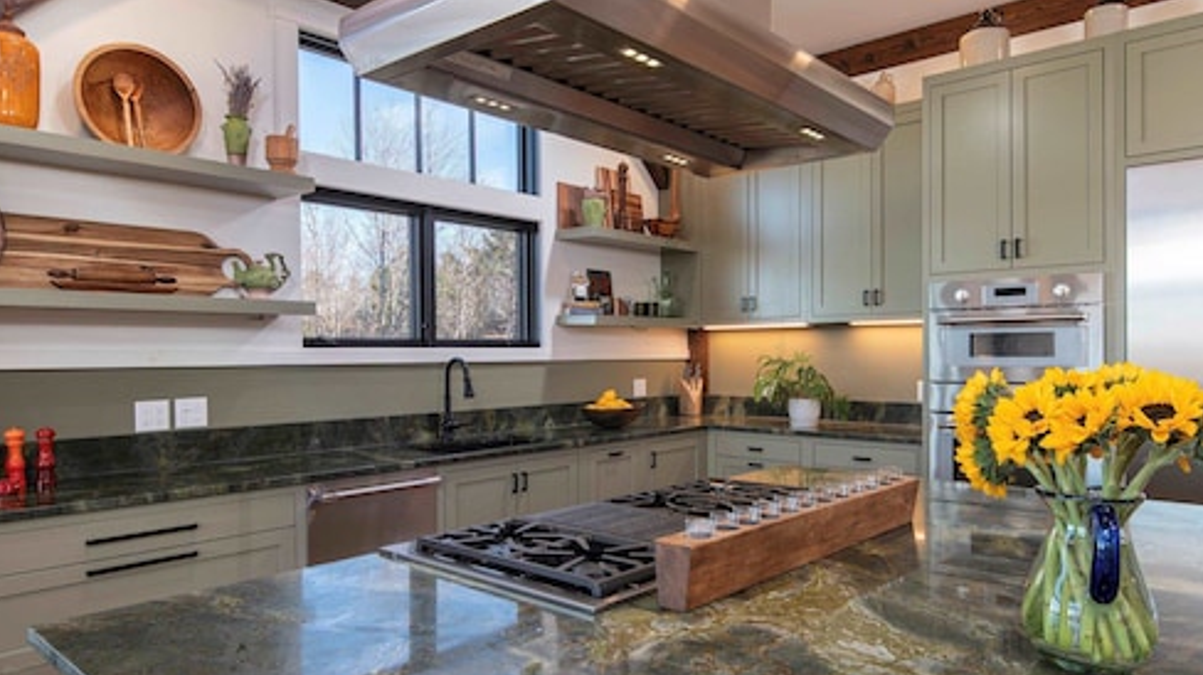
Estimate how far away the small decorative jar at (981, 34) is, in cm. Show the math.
Edge pixels: (985, 9), (985, 63)
True size ≈ 24.5 cm
Size in the image = 63 - 9 = 54 px
Focal length ≈ 790 px
Depth = focal length · true size / size in the image = 790 · 24.5 / 54 = 358.4 cm
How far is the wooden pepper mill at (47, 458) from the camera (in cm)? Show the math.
Edge pixels: (45, 427), (46, 497)
True size ≈ 22.0 cm
Size in the image = √((46 - 45)² + (497 - 427)²) = 70 px
Depth = focal length · true size / size in the image = 790 · 22.0 / 70 = 248.3 cm
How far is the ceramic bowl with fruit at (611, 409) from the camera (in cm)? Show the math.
Edge pixels: (588, 402), (629, 425)
True size ≈ 24.4 cm
Size in the image = √((629 - 588)² + (425 - 402)²) = 47 px
Depth = focal length · true size / size in the image = 790 · 24.4 / 47 = 410.1 cm
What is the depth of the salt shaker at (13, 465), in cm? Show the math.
Edge pixels: (15, 426), (16, 495)
True size ≈ 21.0 cm
Size in the image = √((16 - 15)² + (495 - 426)²) = 69 px
Depth = focal length · true size / size in the image = 790 · 21.0 / 69 = 240.4 cm
